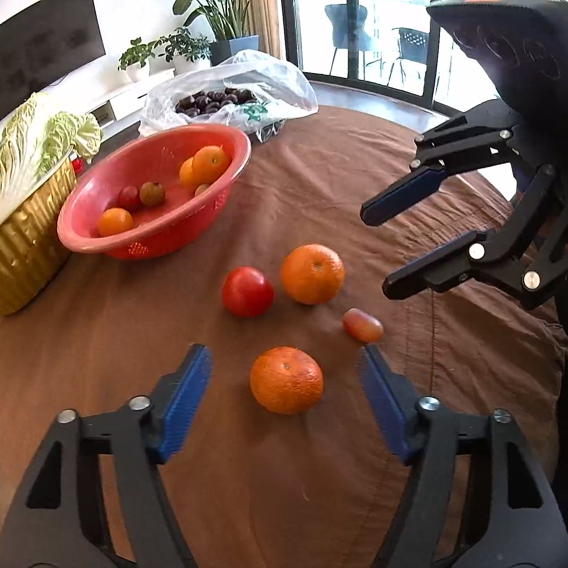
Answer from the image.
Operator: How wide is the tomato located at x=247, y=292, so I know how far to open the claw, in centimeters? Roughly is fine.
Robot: approx. 3 centimeters
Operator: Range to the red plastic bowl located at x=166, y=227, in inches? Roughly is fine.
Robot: approx. 6 inches
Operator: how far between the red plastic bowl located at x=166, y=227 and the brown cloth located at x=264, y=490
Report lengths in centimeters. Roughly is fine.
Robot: approx. 17 centimeters
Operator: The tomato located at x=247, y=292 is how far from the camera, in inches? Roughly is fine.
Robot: approx. 6 inches
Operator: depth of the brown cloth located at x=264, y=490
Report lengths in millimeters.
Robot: approx. 112 millimeters
